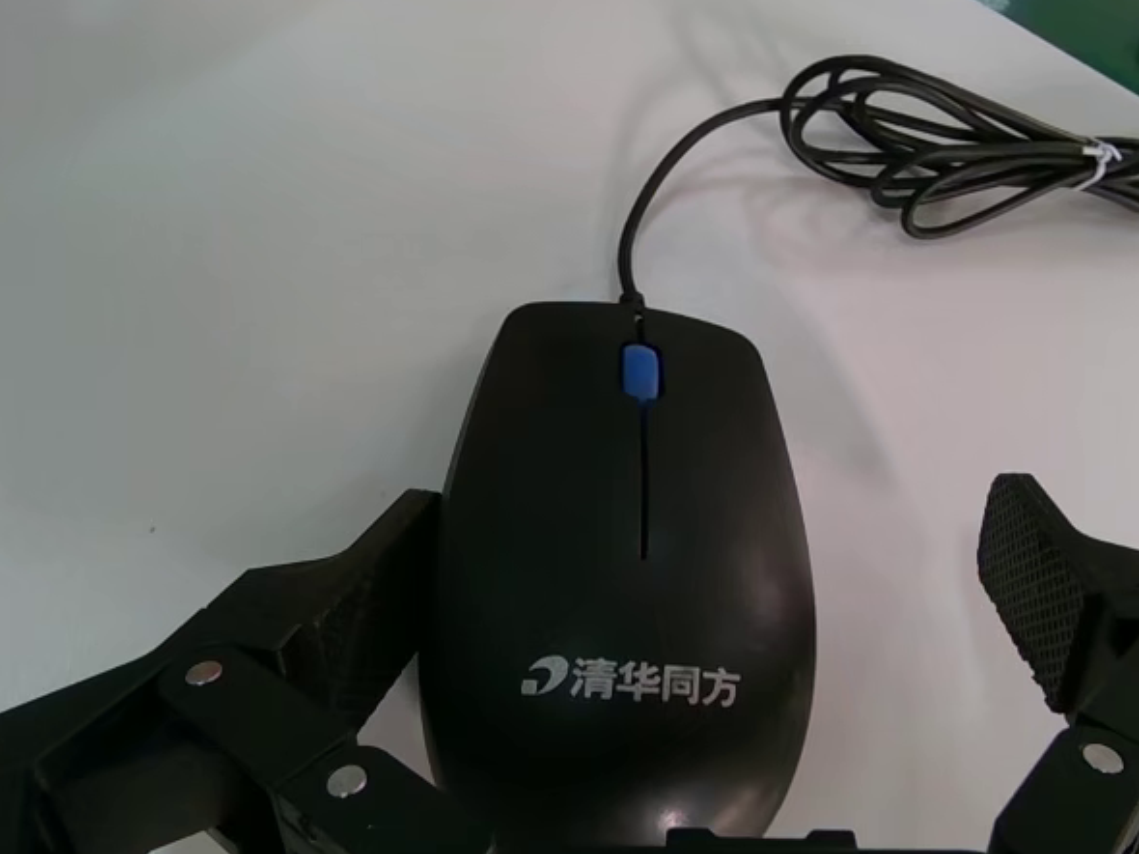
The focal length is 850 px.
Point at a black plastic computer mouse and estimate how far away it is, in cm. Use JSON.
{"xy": [618, 642], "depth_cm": 11.8}
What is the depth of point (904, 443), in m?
0.19
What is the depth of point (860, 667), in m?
0.16
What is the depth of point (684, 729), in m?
0.12
